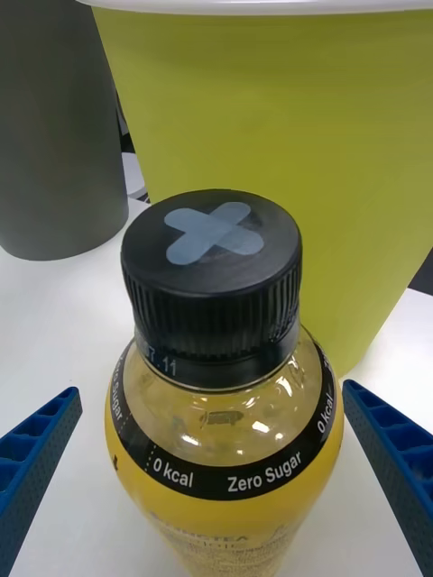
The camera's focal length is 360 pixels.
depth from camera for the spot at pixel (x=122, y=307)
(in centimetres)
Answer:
33.6 centimetres
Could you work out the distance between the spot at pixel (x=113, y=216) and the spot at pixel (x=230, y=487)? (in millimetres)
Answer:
363 millimetres
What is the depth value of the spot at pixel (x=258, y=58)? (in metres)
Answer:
0.099 metres
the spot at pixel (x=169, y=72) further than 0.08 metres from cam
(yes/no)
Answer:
yes
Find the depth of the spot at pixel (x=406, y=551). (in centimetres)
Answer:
18.9 centimetres
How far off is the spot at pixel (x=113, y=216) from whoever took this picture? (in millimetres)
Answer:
403 millimetres
